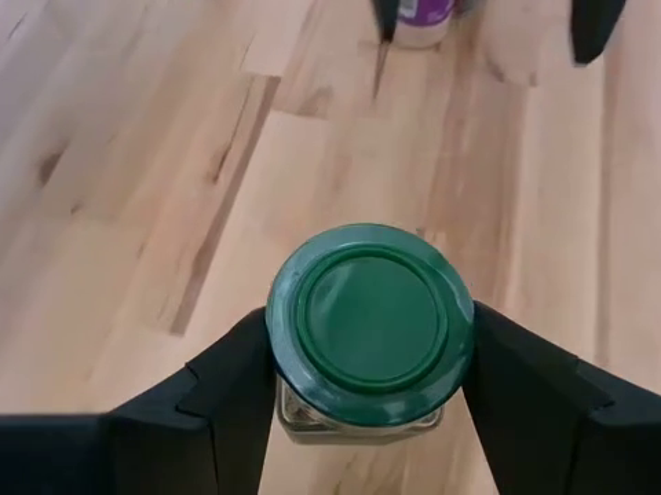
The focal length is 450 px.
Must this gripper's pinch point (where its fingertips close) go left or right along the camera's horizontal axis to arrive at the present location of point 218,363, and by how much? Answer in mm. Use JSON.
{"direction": "left", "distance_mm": 26}

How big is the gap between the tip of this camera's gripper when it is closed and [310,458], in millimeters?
147

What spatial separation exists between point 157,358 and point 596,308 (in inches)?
9.82

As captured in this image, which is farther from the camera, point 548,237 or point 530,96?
point 530,96

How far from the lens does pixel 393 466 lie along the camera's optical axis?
0.22 m

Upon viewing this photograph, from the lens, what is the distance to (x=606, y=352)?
243 millimetres

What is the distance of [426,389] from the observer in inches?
3.39

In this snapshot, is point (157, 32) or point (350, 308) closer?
point (350, 308)

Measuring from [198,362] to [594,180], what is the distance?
11.44 inches

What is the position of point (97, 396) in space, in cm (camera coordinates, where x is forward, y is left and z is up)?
(24.0, 12.9, -8.2)

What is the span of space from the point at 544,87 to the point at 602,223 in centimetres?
10.8

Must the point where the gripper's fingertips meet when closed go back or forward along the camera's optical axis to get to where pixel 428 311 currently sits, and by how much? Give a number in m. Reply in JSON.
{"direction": "back", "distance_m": 0.018}

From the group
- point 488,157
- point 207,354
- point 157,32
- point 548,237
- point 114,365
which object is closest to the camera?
point 207,354

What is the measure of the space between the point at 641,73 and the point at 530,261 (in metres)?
0.17

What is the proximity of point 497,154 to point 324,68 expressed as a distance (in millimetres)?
139

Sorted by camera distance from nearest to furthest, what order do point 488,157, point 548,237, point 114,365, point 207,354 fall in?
point 207,354 → point 114,365 → point 548,237 → point 488,157

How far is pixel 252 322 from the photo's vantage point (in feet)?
0.30

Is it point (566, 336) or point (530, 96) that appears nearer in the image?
point (566, 336)

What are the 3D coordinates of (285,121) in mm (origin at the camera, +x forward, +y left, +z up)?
(310, 31, 88)

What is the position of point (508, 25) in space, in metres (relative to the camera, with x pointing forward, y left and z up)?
(0.340, -0.135, 0.169)

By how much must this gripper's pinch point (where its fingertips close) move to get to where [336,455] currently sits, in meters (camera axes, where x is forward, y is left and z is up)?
(0.116, 0.005, -0.086)

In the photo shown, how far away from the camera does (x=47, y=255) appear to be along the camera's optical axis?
275mm

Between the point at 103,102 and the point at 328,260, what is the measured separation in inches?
11.88

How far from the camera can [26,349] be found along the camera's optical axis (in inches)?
9.89

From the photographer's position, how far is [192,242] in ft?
0.90

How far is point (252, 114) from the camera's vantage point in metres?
0.31

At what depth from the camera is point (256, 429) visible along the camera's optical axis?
8.0cm
